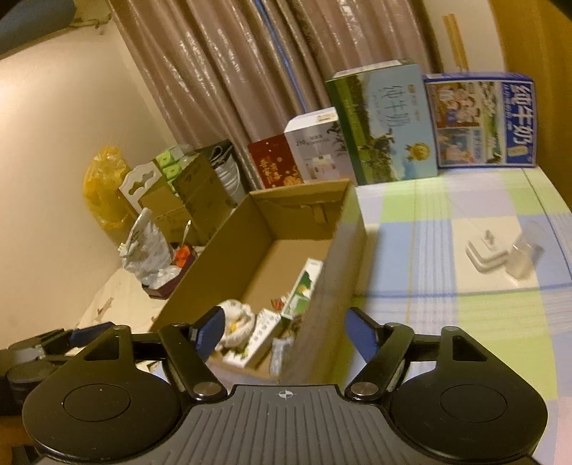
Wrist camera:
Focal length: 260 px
Which lies at a shorter distance from the camera: the white charger at column 486, row 256 or point column 329, row 167?
[A] point column 329, row 167 [B] the white charger at column 486, row 256
Answer: B
quick q: point column 487, row 169 under 90 cm from the cam?
[A] Yes [B] No
Answer: A
Please verify whether the lens is less than 50 cm from point column 63, row 191.
[A] Yes [B] No
Answer: B
What's the depth to point column 446, row 77?
[A] 41.6 cm [B] 26.4 cm
Answer: A
Range to point column 326, row 55?
[A] 115.2 cm [B] 231.5 cm [C] 57.3 cm
Answer: A
Point column 153, row 47 further away than point column 353, row 269?
[A] Yes [B] No
Answer: A
